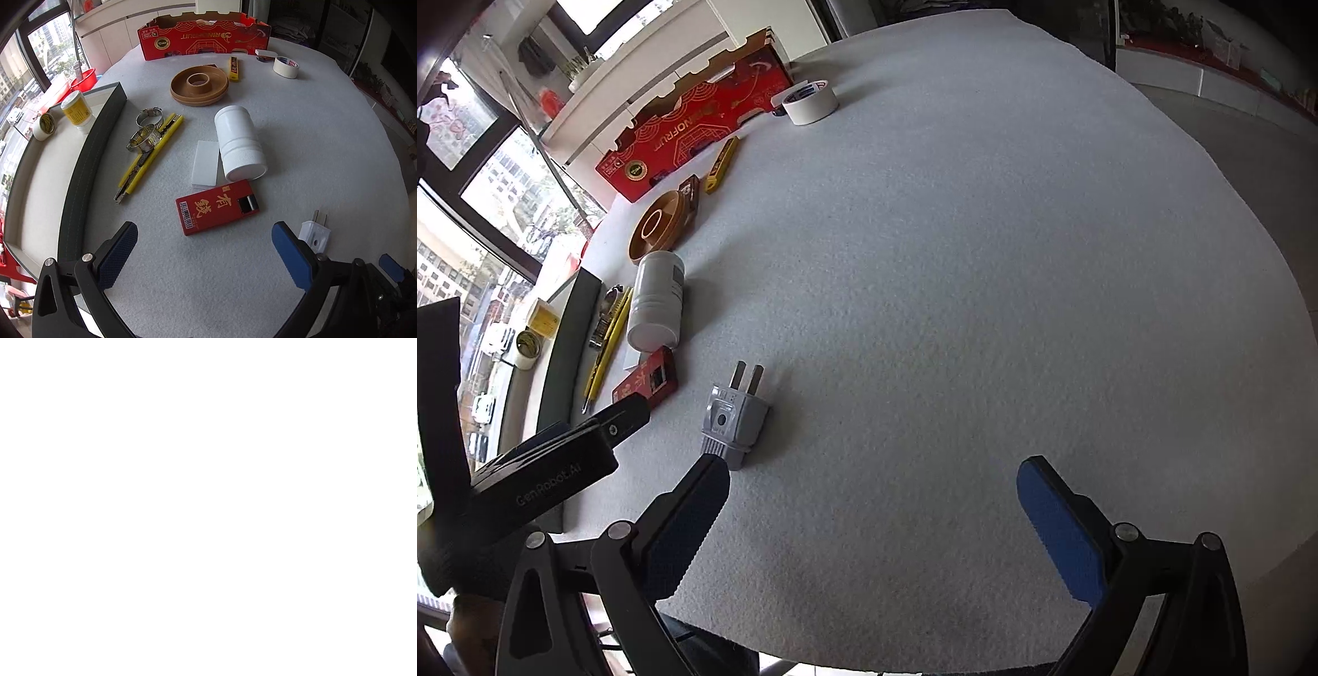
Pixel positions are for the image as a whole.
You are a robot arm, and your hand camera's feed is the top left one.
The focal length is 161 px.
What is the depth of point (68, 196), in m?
0.110
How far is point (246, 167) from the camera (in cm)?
12.5
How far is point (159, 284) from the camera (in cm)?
11.5
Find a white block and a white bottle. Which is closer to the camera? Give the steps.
White block: at (205, 164), depth ~ 15.2 cm
White bottle: at (240, 142), depth ~ 13.0 cm
Comparison: 13.0 < 15.2
Answer: white bottle
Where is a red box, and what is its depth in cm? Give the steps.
Pixel: (218, 206)
Edges: (179, 218), (253, 195)
Size in the image = sqrt((253 - 179)**2 + (218 - 195)**2) = 77 px
Real size ~ 6.8 cm
Distance = focal length * real size / size in the image = 161 * 6.8 / 77 = 14.2 cm
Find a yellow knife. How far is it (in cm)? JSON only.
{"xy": [148, 158], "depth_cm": 15.9}
